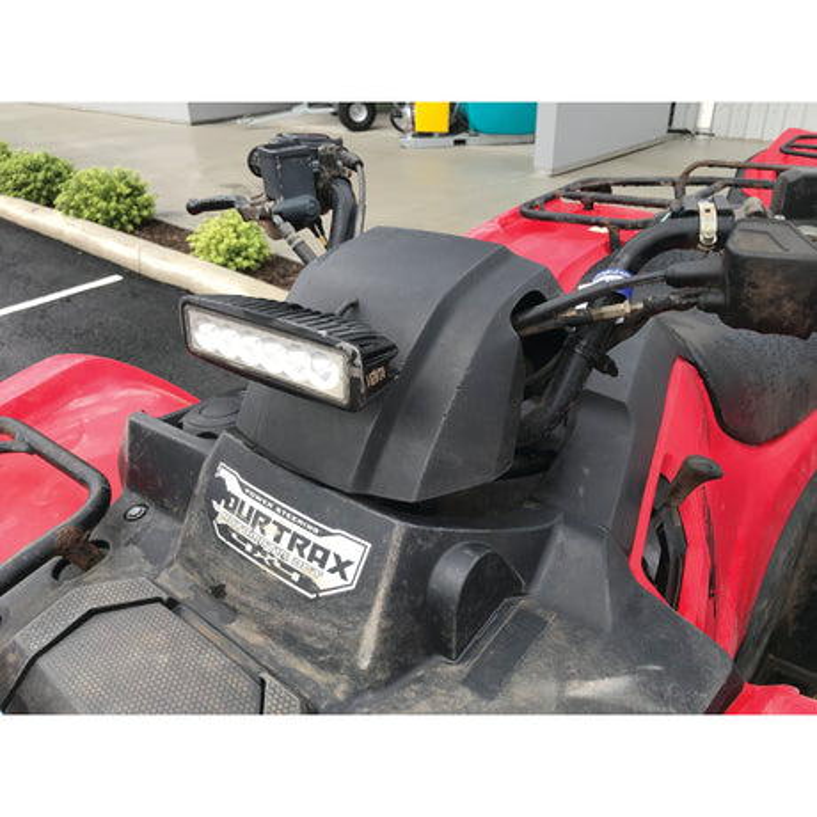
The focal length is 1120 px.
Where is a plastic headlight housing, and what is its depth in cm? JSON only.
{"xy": [288, 347], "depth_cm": 83.8}
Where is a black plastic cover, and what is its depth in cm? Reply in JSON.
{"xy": [427, 363], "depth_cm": 88.6}
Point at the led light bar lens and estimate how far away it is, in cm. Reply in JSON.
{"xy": [269, 354], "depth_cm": 85.2}
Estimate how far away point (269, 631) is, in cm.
92.6
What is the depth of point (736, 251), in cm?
80.0
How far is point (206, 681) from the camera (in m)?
0.887
